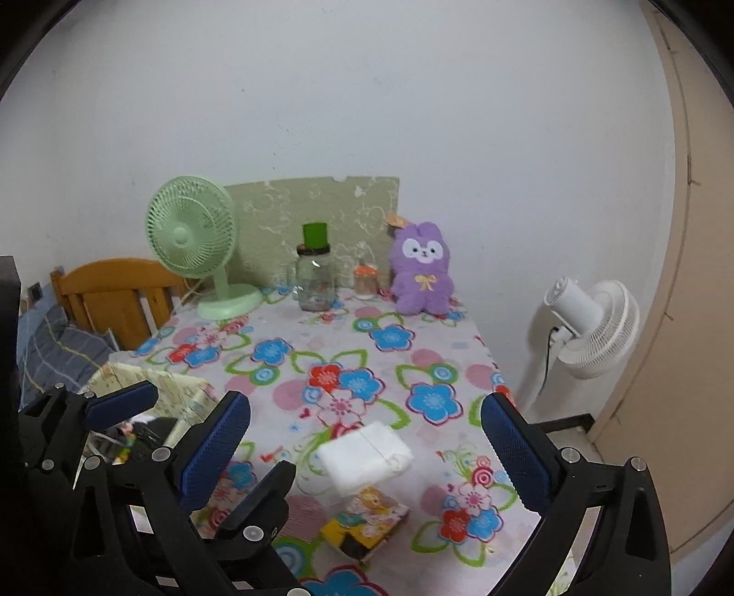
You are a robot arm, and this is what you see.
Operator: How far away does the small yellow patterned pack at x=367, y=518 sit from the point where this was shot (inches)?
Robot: 8.2 in from the camera.
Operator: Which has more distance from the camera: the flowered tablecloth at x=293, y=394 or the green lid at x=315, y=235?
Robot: the green lid
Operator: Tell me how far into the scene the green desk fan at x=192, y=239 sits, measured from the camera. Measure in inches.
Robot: Close to 17.6 in.
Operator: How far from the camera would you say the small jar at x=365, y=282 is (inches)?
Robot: About 25.2 in from the camera.
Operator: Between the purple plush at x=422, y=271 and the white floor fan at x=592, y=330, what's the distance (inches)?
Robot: I get 18.5 in.
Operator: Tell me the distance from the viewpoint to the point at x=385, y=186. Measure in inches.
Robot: The point at x=385, y=186 sits about 24.2 in away.
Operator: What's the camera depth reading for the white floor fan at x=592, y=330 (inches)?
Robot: I'd estimate 21.3 in.
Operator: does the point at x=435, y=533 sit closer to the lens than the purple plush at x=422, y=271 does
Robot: Yes
